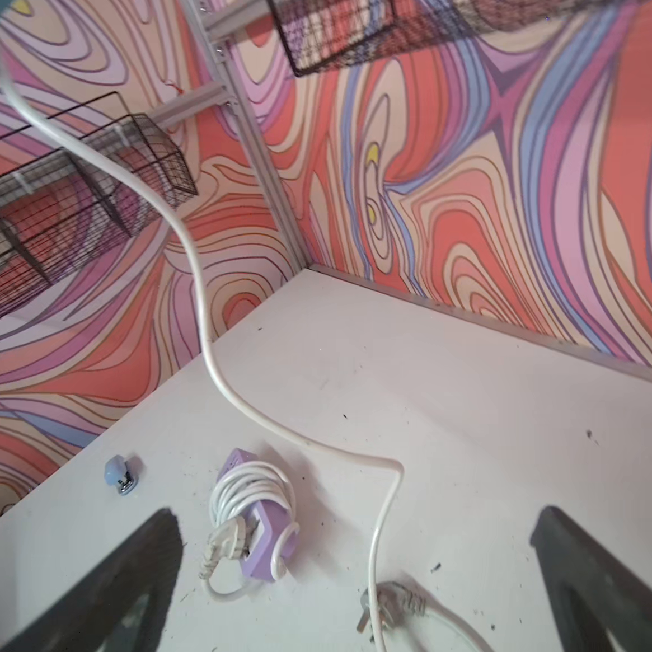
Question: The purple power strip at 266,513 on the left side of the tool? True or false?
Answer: True

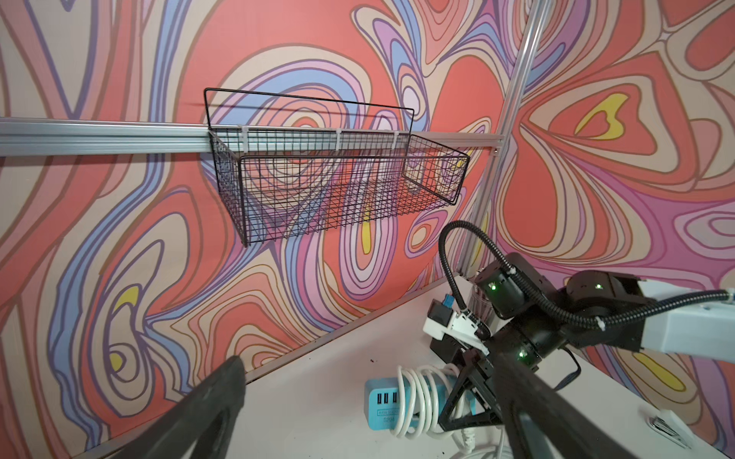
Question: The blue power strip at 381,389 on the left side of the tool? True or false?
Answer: False

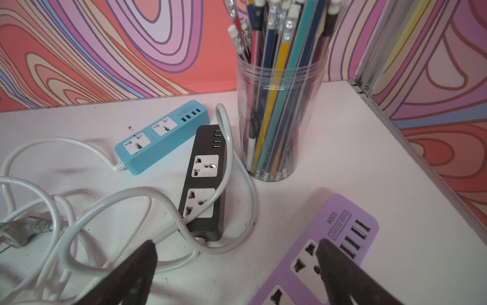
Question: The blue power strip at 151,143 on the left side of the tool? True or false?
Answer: True

